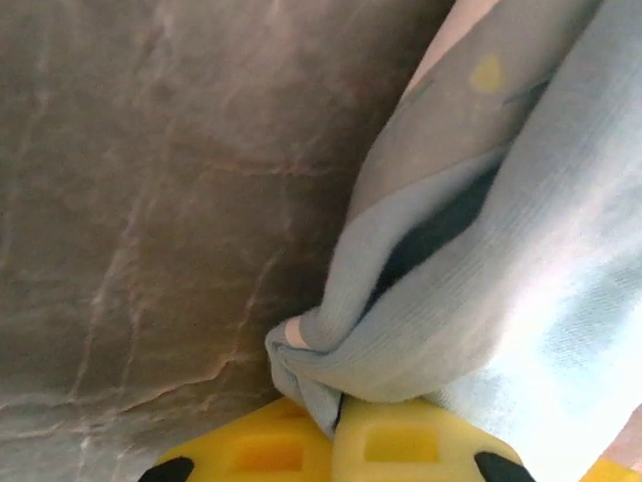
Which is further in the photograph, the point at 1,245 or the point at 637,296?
the point at 637,296

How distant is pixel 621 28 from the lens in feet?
0.157

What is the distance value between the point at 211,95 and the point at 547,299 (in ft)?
0.205

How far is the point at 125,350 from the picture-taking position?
6.5 cm

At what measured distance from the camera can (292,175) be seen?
2.39 inches

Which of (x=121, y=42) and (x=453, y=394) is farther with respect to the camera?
(x=453, y=394)

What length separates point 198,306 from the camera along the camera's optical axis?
67 millimetres

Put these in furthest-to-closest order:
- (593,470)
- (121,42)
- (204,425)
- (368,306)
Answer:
(593,470) → (204,425) → (368,306) → (121,42)

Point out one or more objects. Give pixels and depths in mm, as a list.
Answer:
- light blue cloth (428, 301): 60 mm

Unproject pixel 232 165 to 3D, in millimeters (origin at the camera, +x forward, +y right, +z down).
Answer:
(56, -11, -9)

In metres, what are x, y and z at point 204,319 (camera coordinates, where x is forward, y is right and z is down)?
(0.069, -0.017, 0.012)

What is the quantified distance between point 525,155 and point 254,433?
54 millimetres

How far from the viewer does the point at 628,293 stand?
0.087 metres

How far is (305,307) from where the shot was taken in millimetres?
78

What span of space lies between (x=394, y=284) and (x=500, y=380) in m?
0.038

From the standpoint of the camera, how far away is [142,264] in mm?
58

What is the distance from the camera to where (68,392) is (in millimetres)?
65

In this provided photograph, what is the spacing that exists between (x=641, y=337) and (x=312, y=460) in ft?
0.255
